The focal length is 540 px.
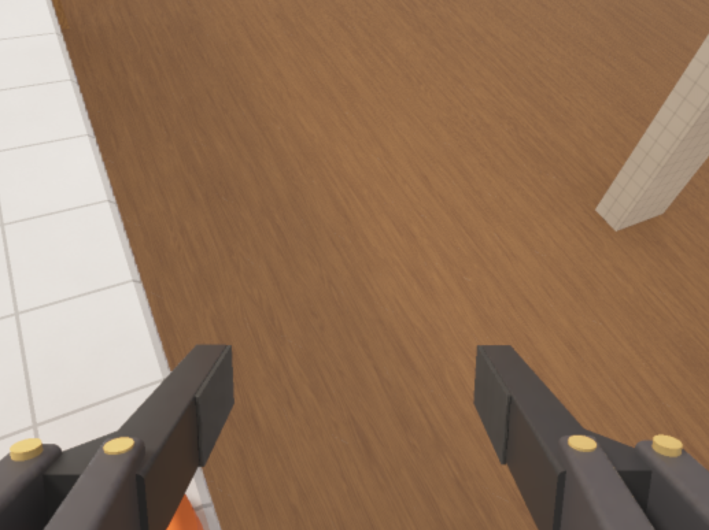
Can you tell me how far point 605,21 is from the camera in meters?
2.036

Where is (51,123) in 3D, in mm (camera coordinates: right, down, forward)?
(-119, -56, 220)

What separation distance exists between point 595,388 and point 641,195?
0.482 meters

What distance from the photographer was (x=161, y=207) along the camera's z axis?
1.241 m

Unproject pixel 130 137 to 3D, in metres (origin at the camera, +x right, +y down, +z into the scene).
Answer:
(-0.551, -0.315, 1.370)

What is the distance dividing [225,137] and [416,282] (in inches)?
24.87

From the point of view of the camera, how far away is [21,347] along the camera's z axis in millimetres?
161

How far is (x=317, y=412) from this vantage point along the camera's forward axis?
3.217 ft

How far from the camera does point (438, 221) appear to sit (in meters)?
1.302

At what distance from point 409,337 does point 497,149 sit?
2.215 ft

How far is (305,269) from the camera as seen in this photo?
3.855 feet

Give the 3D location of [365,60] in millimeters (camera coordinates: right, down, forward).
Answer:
(35, -636, 1691)

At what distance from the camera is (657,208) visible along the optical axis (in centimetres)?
135.1

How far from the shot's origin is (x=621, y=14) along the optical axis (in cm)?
208.7

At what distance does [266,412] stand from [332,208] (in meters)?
0.519

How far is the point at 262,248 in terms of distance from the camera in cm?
119.8
